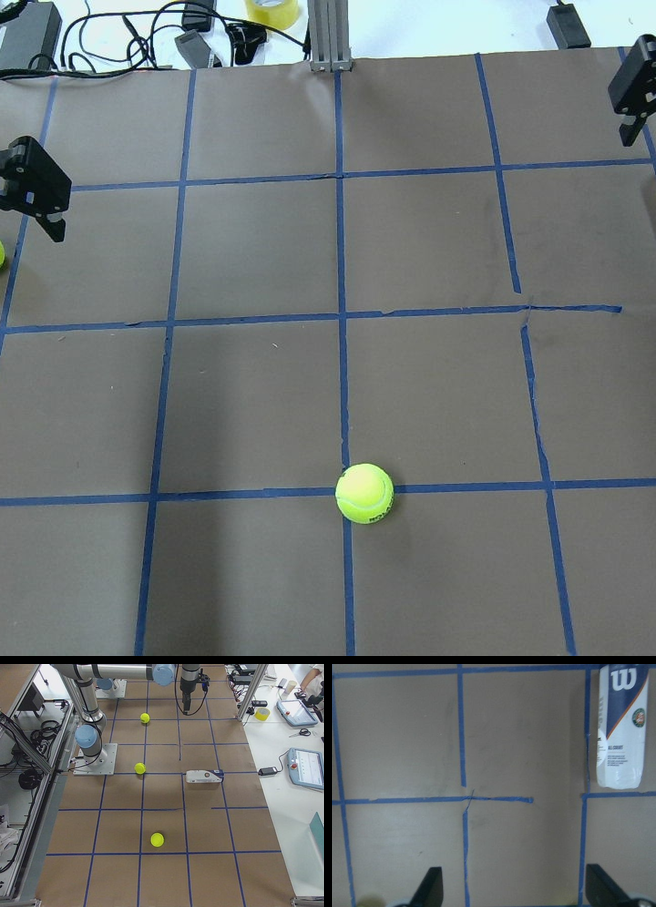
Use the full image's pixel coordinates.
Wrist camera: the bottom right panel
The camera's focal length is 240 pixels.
Q1. From fingertips to the tennis ball bucket at x=621, y=730, what's the distance (centimeters)? Digits only.
A1. 33.4

